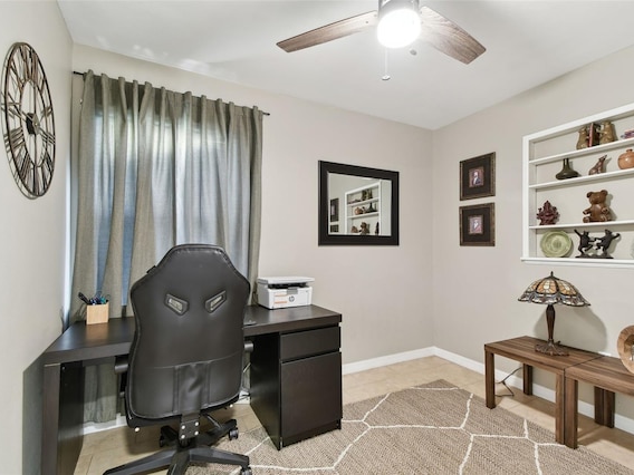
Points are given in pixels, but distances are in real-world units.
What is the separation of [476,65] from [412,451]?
265 centimetres

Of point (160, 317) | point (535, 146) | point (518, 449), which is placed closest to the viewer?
point (160, 317)

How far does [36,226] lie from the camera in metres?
1.55

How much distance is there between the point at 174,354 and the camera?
1.53m

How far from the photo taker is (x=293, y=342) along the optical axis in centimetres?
202

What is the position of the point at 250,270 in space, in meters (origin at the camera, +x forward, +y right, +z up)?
(2.61, -0.51, -0.26)

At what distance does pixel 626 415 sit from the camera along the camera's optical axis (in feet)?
6.81

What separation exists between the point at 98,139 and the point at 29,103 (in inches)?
32.2

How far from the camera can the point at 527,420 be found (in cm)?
222

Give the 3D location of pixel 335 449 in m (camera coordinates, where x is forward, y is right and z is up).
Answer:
(1.97, 0.11, -1.27)

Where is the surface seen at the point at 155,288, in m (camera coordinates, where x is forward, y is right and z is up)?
(1.47, -0.70, -0.22)

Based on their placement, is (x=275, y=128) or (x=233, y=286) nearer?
(x=233, y=286)

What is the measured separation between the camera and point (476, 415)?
231 cm

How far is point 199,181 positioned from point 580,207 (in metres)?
2.88

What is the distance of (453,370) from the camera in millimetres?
3176

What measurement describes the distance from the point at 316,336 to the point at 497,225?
6.74 ft

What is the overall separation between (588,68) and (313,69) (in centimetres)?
202

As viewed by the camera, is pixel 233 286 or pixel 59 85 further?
pixel 59 85

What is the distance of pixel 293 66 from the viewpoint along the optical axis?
2.45 m

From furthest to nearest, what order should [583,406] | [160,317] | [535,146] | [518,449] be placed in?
[535,146]
[583,406]
[518,449]
[160,317]

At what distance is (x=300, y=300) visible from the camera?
249 cm

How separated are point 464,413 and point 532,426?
425mm

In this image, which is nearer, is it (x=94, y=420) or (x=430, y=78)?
(x=94, y=420)
